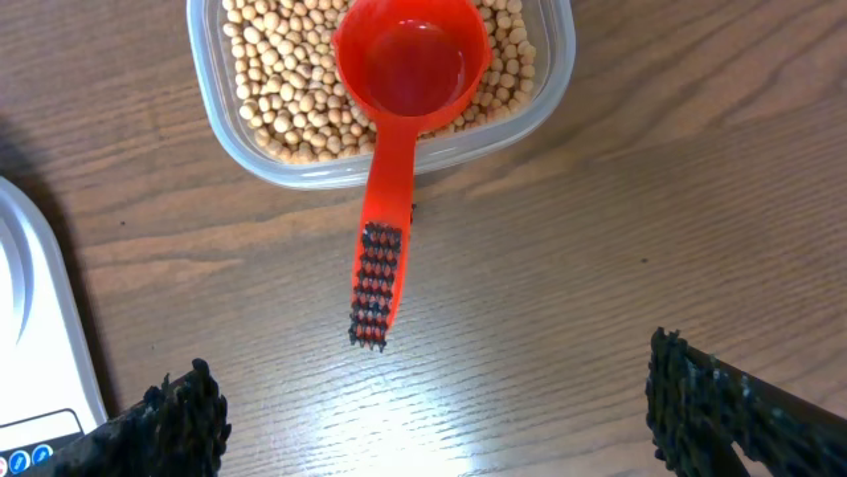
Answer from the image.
Find the left/right offset of the white scale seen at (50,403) relative to the tips of the gripper. Probably 20.8 cm to the left.
what correction lines the end effector up with the scoop? horizontal and vertical I'd say 0.4 cm to the left and 6.6 cm up.
The scoop: still ahead of the fingertips after they advance 10 cm in the direction they face? Answer yes or no. yes
At what distance from the camera does the white scale appear? 23.9 cm from the camera.
